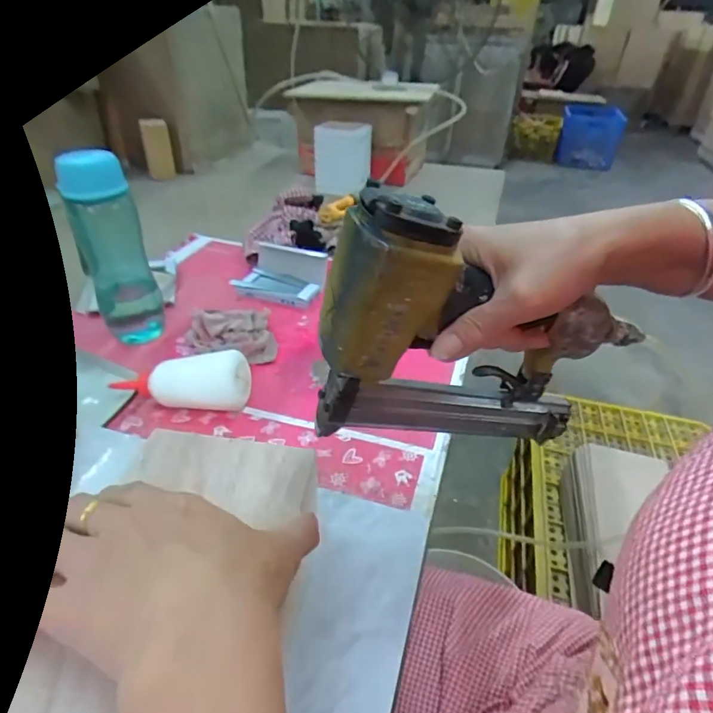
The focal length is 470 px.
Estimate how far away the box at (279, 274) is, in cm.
75.3
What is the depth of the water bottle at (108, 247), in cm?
59.0
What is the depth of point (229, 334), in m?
0.612
